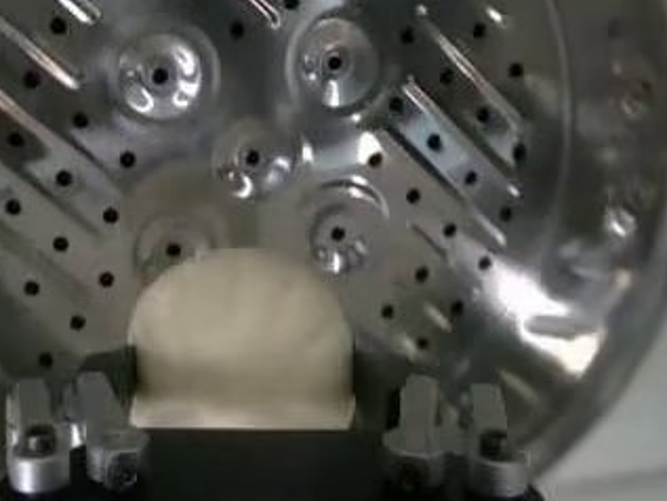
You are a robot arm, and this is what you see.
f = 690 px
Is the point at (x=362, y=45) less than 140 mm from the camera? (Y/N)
N
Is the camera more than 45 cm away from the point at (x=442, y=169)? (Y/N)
N
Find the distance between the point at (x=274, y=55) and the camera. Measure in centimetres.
27.3
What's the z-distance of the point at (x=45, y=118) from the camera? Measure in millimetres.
254
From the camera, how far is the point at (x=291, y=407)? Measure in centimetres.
21.2
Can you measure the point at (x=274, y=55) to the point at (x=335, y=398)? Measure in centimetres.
13.7
